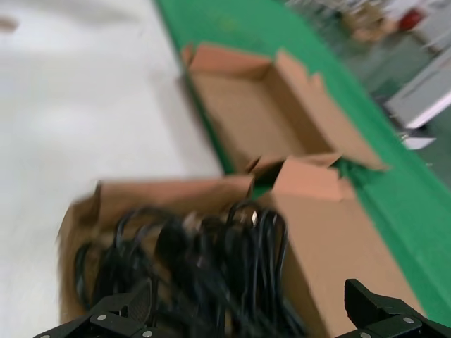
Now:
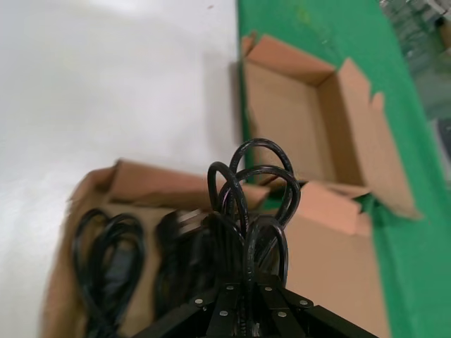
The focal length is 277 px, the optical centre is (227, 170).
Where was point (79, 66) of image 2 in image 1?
[25, 112]
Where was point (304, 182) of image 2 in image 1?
[282, 161]
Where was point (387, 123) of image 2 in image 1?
[332, 98]
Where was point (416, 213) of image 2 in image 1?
[385, 166]
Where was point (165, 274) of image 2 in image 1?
[181, 288]
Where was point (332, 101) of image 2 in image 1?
[280, 88]
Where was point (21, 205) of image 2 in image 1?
[1, 266]
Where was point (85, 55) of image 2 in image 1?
[29, 100]
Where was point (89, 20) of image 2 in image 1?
[22, 66]
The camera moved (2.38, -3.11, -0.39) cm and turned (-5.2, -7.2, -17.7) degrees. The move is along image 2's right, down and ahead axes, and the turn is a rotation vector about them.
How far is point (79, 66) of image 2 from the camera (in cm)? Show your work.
Match in image 1: (25, 112)
Lens distortion: small
Corrected for the turn = (25, 112) rotated by (5.2, 7.2, 17.7) degrees = (97, 39)
Shift in y = 39 − 66 = -27 px
Pixels from centre = 39 − 170 = -131 px
Depth = (focal length × move down − pixels from centre × move ahead) ÷ shift = (277 × (-3.11) − (-131) × (-0.39)) ÷ (-27) = (-861.47 − 51.09) ÷ (-27) = -912.56 ÷ (-27) = 33.8 cm
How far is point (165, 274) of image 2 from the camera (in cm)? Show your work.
Match in image 1: (181, 288)
Lens distortion: small
Corrected for the turn = (181, 288) rotated by (5.2, 7.2, 17.7) degrees = (188, 245)
Shift in y = 245 − 274 = -29 px
Pixels from centre = 245 − 170 = 75 px
Depth = (focal length × move down − pixels from centre × move ahead) ÷ shift = (277 × (-3.11) − 75 × (-0.39)) ÷ (-29) = (-861.47 − (-29.25)) ÷ (-29) = -832.22 ÷ (-29) = 28.7 cm
